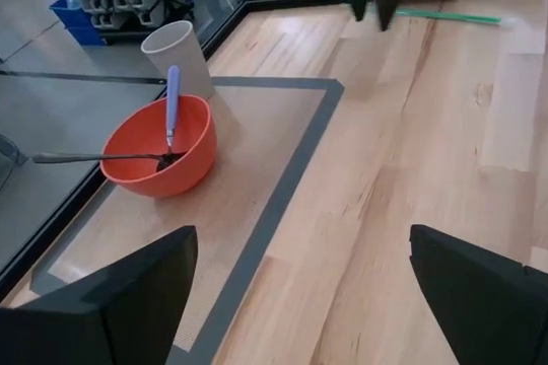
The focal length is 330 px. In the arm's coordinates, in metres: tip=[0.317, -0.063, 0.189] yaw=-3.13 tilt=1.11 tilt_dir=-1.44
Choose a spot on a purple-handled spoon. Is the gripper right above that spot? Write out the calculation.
Purple-handled spoon: at (170, 96)
Spot straight below the gripper: below the picture
Offset right in the picture: about -0.179 m
Offset up in the picture: about 0.320 m
Picture right, in the arm's axes = (cos(yaw), sin(yaw)) = (cos(-3.13), sin(-3.13)) = (-1.000, -0.012)
Picture up, in the arm's axes = (-sin(yaw), cos(yaw)) = (0.012, -1.000)
Move = offset right * picture right + offset up * picture up = -0.179 * (-1.000, -0.012) + 0.320 * (0.012, -1.000) = (0.183, -0.318) m
New position = tip + move = (0.317, -0.063) + (0.183, -0.318) = (0.500, -0.381) m
Length of the move = sqrt(0.183^2 + (-0.318)^2) = 0.367 m
Lined up (within 0.02 m)? 0.367 >= 0.02, so no
